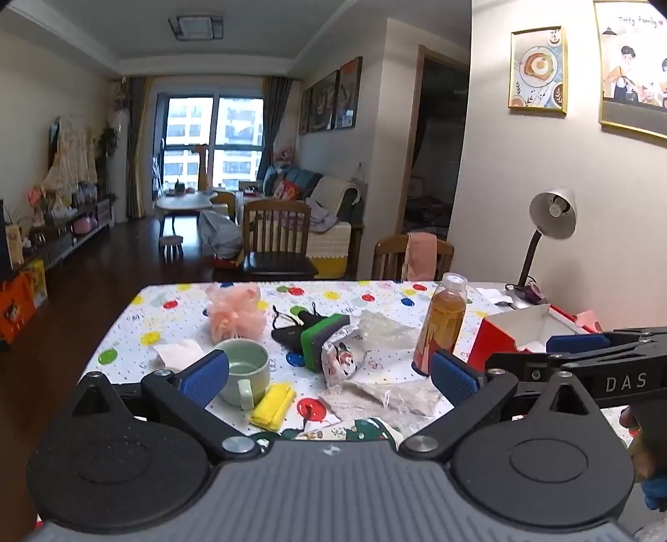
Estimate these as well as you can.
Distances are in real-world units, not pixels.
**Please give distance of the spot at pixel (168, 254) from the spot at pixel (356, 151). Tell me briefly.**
Around 2.20 meters.

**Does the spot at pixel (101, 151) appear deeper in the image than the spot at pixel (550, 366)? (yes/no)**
yes

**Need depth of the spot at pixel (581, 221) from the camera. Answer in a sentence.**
I'd estimate 0.81 meters.

